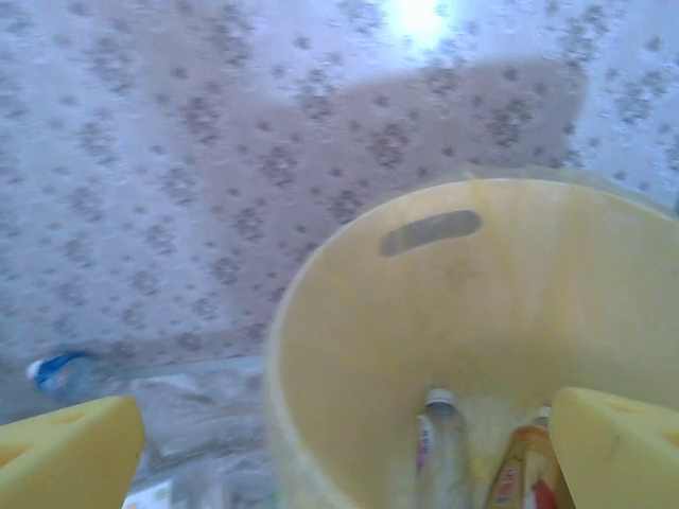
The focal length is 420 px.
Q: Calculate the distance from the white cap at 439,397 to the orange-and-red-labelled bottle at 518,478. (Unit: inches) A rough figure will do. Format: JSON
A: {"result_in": 5}
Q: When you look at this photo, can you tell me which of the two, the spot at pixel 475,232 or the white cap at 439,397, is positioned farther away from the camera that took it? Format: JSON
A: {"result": "white cap at 439,397"}
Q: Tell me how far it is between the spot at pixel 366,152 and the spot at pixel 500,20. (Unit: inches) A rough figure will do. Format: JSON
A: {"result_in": 6}
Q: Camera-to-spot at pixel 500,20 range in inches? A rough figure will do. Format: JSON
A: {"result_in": 13}
